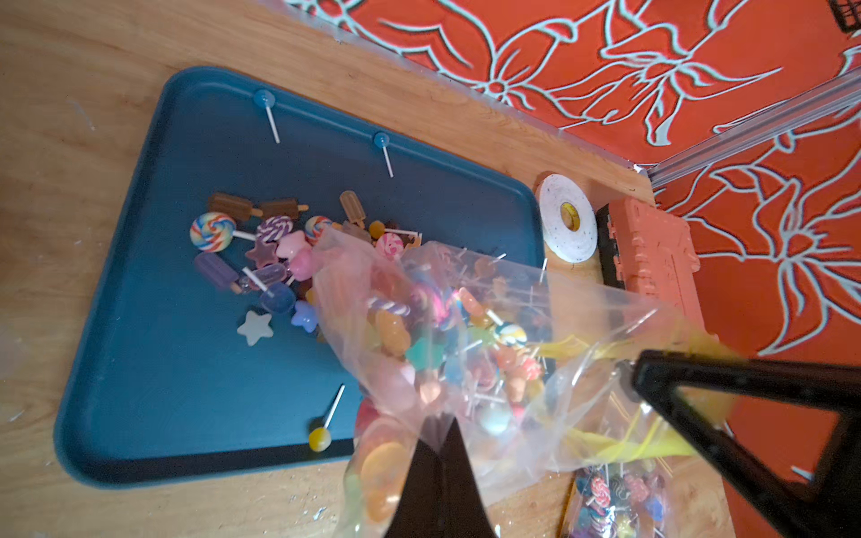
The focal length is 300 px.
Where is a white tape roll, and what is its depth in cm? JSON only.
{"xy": [572, 245], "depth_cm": 41.9}
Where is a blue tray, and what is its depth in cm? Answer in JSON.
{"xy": [180, 404], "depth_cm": 18.7}
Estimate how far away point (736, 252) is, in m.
0.56
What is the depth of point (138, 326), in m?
0.19
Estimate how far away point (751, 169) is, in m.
0.55
